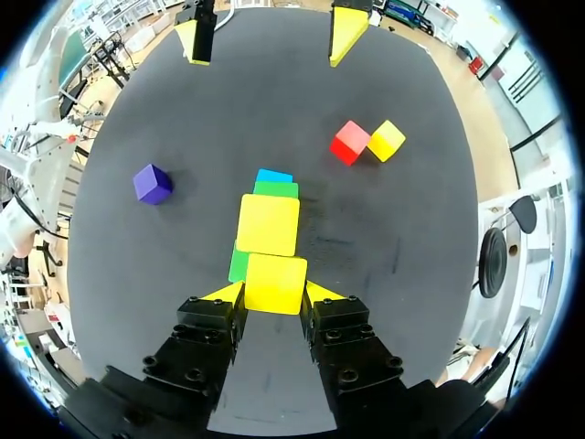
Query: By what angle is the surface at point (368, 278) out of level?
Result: 0°
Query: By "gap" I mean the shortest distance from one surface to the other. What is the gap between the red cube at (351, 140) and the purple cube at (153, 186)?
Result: 0.18 m
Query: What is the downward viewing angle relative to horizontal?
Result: 82°
